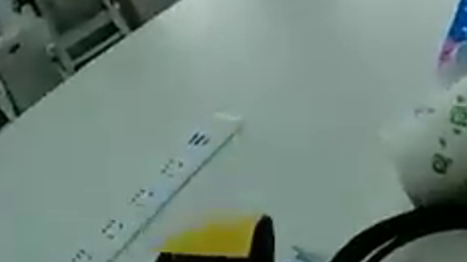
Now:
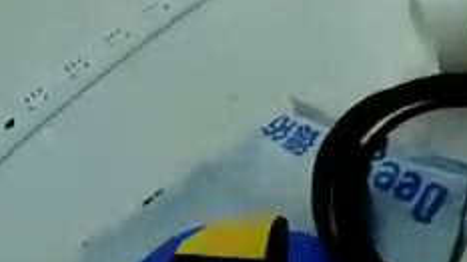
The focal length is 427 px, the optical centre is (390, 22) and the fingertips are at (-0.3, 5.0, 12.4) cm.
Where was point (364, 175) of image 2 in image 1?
out of view
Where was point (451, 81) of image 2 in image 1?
[424, 211]
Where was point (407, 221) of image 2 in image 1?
out of view
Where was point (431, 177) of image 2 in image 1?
out of view
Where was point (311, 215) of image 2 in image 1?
out of view
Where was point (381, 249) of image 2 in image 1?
out of view
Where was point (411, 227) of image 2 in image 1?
out of view
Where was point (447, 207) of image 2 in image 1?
out of view
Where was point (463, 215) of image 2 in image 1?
out of view
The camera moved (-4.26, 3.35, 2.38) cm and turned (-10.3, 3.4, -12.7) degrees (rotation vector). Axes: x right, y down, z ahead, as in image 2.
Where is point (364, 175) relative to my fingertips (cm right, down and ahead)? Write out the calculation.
Match in image 1: out of view, so can't triangulate
Depth ≈ 16.0 cm
Right of the camera ≈ -1.0 cm
Down from the camera ≈ 6.0 cm
From the fingertips = (right, down, depth) − fingertips = (-1.0, 6.0, 16.0) − (-0.3, 5.0, 12.4) = (-0.7, 1.0, 3.6) cm
Between the fingers? no
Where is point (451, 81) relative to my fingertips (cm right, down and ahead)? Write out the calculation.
Match in image 1: (424, 211)
Lens distortion: significant, but it mostly cancels in the depth
With the camera's turn undone = (424, 211) rotated by (10.3, -3.4, 12.7) degrees = (366, 126)
Disparity in x = 366 − 451 = -85 px
Pixels from centre = 366 − 390 = -24 px
Depth = (focal length × move right − pixels from centre × move ahead) / disparity = (427 × (-4.26) − (-24) × 2.38) / (-85) = (-1819.02 − (-57.12)) / (-85) = -1761.9 / (-85) = 20.7 cm
Right of the camera = (x − centre x) × depth / focal length = (451 − 390) × 20.7 / 427 = 3.0 cm
Down from the camera = (y − centre y) × depth / focal length = (81 − 22) × 20.7 / 427 = 2.9 cm
From the fingertips = (right, down, depth) − fingertips = (3.0, 2.9, 20.7) − (-0.3, 5.0, 12.4) = (3.3, -2.1, 8.3) cm
Between the fingers? no
